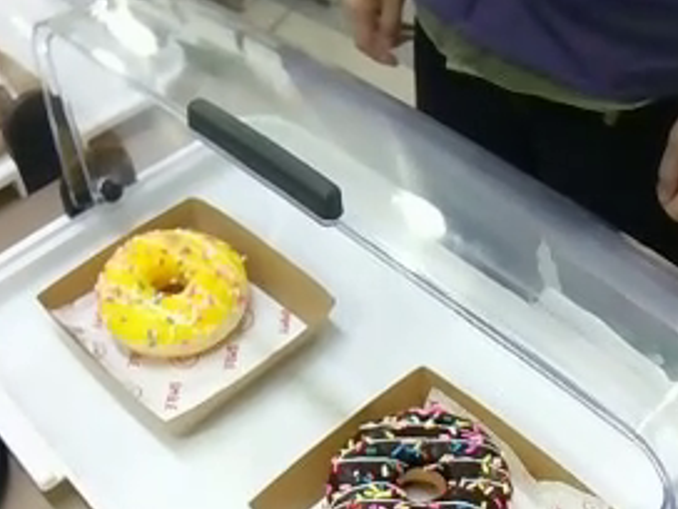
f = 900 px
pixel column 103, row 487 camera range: 477 mm
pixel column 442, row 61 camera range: 839 mm
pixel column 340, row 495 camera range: 433 mm
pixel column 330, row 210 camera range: 351 mm
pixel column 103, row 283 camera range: 545 mm
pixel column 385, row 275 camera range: 582 mm
